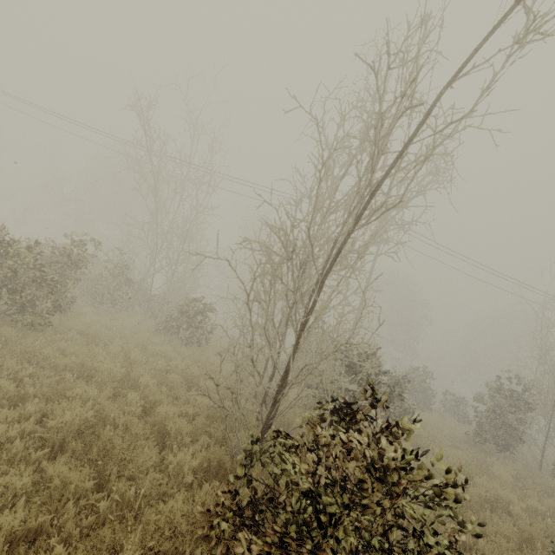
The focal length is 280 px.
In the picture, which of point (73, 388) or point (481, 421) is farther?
point (481, 421)

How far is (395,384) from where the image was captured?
520 inches

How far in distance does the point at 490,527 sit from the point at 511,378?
455 inches

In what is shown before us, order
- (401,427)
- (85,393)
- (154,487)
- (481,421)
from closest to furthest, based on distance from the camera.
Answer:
1. (401,427)
2. (154,487)
3. (85,393)
4. (481,421)

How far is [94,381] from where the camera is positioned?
6426 millimetres

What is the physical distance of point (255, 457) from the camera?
339 cm

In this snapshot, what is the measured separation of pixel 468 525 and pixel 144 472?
442 cm

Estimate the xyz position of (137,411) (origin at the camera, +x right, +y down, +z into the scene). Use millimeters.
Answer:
(-3034, 2903, 6012)

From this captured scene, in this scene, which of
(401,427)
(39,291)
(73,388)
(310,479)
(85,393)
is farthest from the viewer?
(39,291)

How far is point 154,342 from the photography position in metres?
11.8

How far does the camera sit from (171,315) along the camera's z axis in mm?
14570

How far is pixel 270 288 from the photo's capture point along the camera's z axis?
18.5ft

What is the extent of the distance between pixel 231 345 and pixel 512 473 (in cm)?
1426

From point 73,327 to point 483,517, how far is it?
43.6 feet

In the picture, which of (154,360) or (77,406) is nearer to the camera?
(77,406)

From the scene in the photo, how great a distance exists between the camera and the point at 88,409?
16.4 ft

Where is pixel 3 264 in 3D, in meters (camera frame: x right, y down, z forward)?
(-7.54, -0.35, 7.62)

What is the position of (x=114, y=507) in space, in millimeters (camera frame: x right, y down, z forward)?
(-2148, 3042, 3666)

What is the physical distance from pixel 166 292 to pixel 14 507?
16112 millimetres

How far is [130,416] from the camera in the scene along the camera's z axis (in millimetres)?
5719

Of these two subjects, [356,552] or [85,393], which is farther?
[85,393]

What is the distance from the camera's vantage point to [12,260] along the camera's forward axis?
7.57 metres
